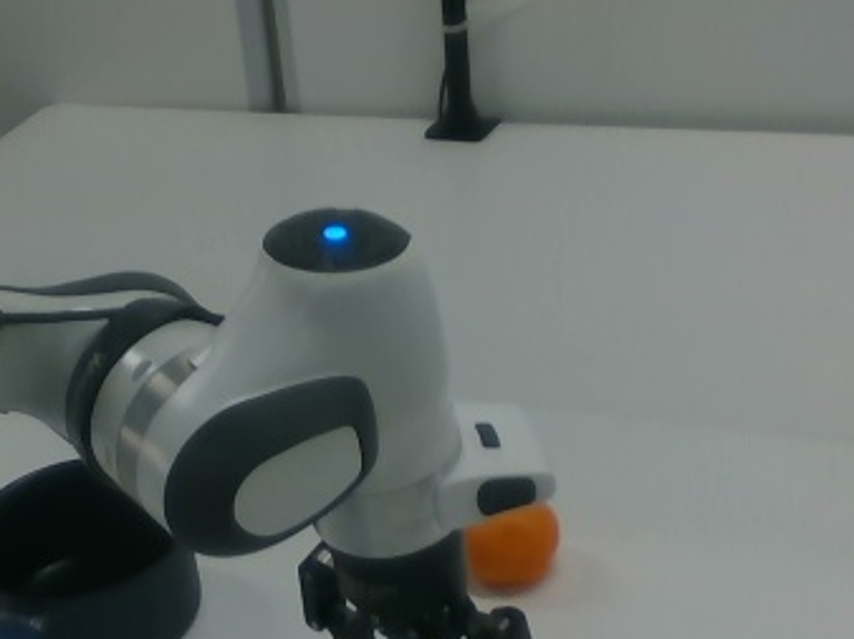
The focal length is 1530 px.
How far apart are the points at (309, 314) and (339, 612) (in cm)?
29.3
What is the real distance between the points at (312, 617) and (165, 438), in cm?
27.6
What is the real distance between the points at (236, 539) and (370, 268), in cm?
13.9
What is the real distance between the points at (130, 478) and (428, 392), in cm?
15.1
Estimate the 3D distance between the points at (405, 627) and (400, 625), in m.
0.015
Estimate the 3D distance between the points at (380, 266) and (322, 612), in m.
0.293
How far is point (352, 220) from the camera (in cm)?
72.8
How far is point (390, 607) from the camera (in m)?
0.836
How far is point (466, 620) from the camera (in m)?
0.853
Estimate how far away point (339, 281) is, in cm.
69.7
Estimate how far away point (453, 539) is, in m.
0.825
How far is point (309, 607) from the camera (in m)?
0.935
